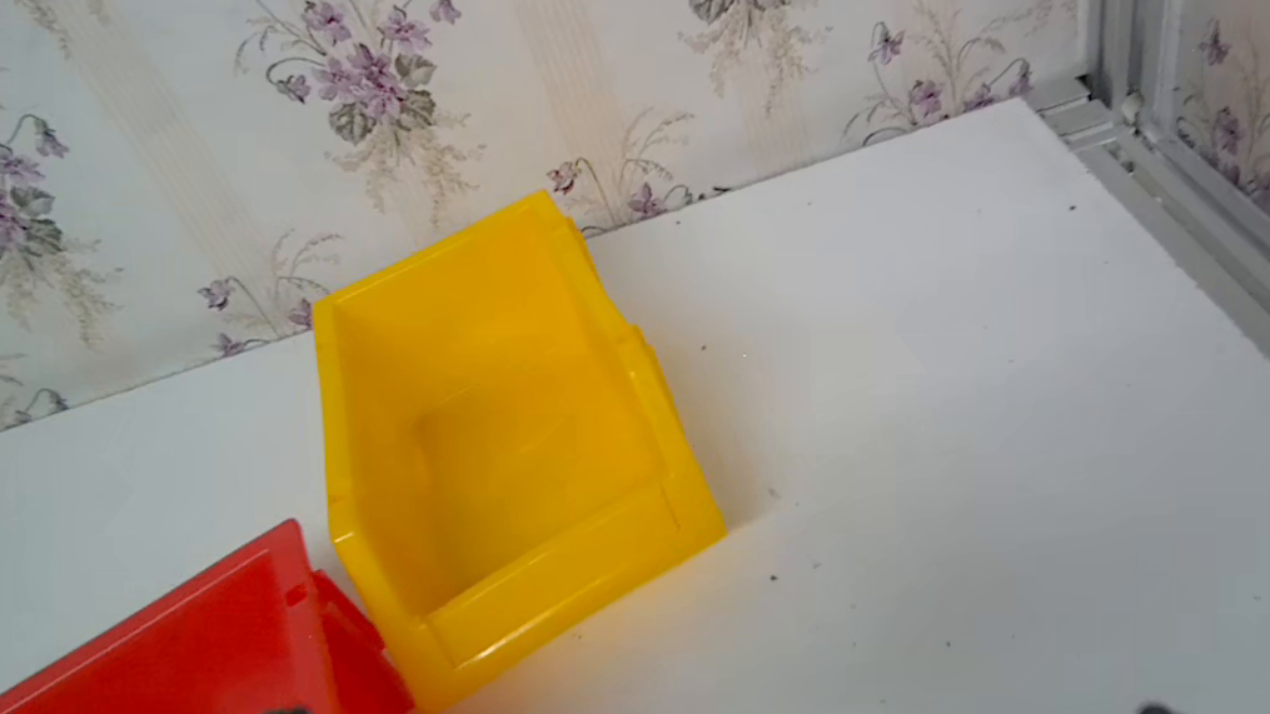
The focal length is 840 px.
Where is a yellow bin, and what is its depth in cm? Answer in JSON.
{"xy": [516, 484], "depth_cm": 38.2}
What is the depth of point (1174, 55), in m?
0.50
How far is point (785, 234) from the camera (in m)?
0.47
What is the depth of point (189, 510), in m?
0.43
